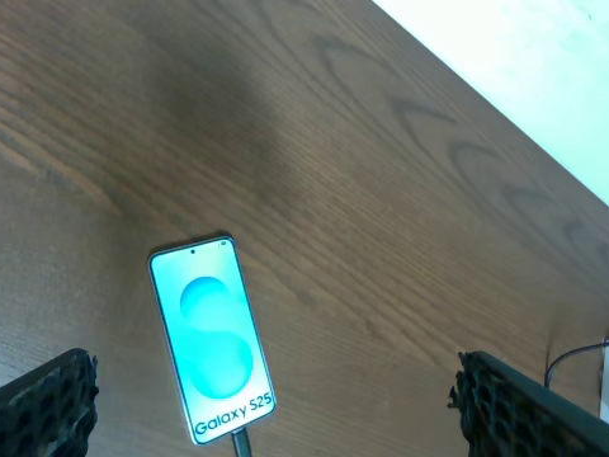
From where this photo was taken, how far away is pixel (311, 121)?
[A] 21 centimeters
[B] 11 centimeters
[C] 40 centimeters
C
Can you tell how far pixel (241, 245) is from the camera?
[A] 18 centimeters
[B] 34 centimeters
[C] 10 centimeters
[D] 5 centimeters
B
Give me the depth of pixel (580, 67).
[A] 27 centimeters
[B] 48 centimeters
B
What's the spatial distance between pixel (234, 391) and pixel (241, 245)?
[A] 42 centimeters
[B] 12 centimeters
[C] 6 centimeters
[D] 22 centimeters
B
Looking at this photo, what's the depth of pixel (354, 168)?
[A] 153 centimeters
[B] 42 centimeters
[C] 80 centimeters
B
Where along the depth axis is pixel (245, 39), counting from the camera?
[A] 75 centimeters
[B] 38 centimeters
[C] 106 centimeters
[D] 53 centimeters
B
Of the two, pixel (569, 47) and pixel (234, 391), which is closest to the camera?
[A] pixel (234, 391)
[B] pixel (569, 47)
A
